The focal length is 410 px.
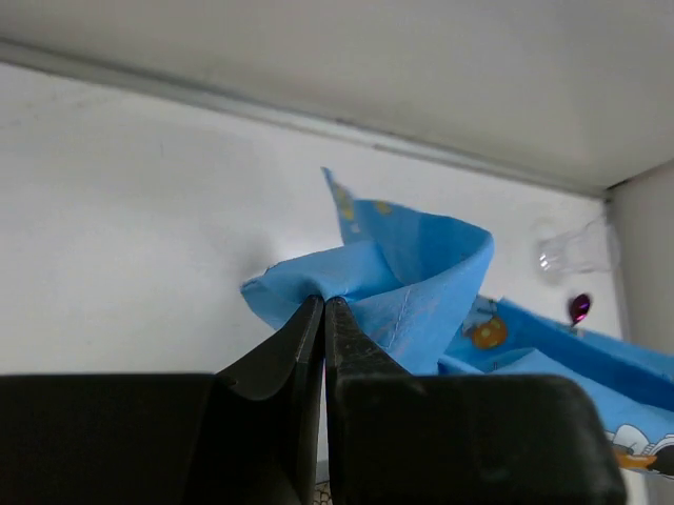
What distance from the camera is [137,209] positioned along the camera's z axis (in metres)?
0.468

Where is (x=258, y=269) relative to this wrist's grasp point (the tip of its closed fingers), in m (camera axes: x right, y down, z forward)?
(-0.094, -0.002, 0.359)

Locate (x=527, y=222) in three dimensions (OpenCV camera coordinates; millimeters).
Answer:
(326, -63, 715)

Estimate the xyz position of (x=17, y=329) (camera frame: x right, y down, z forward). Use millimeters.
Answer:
(-318, 70, 402)

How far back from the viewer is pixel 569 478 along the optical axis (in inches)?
1.14

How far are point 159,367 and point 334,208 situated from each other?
0.961 ft

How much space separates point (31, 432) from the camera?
0.102 feet

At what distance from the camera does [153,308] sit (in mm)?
453

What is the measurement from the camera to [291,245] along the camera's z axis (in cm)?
53.2

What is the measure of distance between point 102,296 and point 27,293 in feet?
0.219

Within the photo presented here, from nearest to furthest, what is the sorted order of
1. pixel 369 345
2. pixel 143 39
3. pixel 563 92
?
pixel 369 345 → pixel 143 39 → pixel 563 92

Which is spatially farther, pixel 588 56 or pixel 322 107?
pixel 322 107

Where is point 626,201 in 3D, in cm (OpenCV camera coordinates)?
(58.3, -11.6, 83.1)

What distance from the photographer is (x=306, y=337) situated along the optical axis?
0.331 feet

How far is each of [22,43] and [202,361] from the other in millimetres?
410

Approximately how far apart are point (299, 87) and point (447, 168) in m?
0.272

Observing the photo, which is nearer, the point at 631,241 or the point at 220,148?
the point at 220,148

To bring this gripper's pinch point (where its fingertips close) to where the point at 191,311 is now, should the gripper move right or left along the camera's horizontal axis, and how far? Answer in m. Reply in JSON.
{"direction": "left", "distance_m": 0.163}

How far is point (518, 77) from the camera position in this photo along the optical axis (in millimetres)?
519

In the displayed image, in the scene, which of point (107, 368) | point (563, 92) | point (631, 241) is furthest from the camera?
point (631, 241)

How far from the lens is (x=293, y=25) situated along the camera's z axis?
441 millimetres

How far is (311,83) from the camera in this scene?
21.00 inches

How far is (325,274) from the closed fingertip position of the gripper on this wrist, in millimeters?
18

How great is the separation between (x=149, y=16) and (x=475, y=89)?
15.74 inches

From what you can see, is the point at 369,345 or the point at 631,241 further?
the point at 631,241

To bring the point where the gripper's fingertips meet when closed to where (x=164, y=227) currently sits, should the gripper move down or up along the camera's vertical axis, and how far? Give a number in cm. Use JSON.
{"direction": "up", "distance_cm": 5.2}

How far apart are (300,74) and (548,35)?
0.288m
